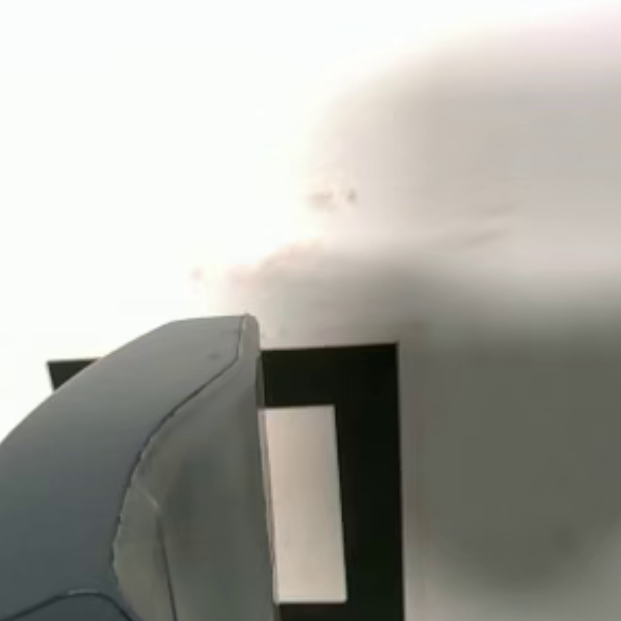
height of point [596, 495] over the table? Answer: About 0.0 cm
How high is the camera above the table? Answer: About 20.6 cm
